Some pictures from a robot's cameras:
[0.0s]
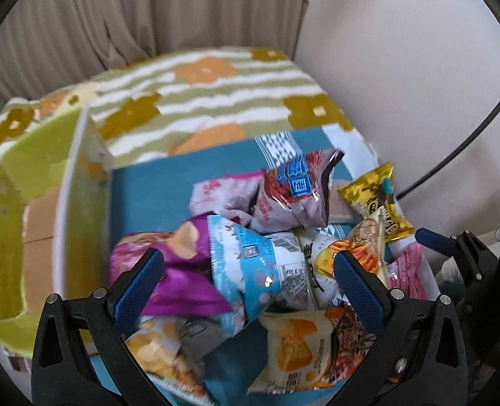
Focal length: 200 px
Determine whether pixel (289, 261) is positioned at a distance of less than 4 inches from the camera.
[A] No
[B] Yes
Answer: [A]
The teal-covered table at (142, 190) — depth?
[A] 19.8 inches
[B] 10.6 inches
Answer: [B]
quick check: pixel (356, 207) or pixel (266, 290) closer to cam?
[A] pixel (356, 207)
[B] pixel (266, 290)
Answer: [B]
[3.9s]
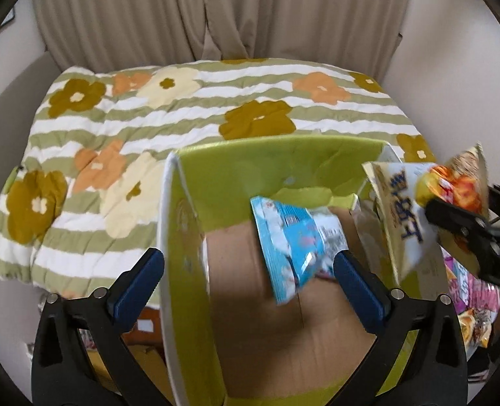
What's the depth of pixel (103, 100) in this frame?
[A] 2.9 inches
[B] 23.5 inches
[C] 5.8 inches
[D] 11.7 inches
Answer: [B]
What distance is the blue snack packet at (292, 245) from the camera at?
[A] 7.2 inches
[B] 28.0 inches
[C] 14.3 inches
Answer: [A]
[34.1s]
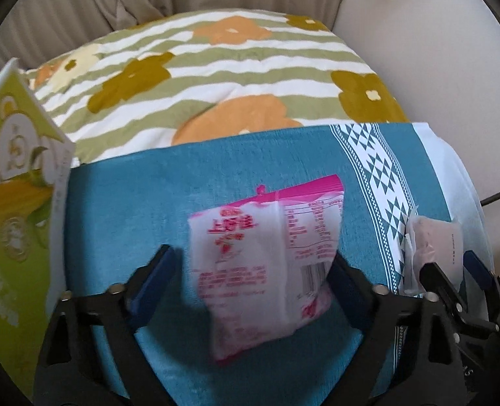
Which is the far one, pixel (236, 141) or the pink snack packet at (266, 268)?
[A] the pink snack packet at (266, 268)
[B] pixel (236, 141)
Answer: [B]
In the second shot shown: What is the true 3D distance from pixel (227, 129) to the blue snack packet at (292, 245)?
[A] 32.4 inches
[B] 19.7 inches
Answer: [B]
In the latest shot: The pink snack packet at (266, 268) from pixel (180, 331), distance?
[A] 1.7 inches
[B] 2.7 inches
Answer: [B]
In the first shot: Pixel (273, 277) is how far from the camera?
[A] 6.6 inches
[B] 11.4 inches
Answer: [A]
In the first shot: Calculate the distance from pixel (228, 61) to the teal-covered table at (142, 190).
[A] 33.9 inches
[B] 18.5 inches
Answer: [A]
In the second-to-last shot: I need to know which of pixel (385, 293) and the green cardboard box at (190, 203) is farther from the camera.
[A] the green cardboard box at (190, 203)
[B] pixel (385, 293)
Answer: [A]
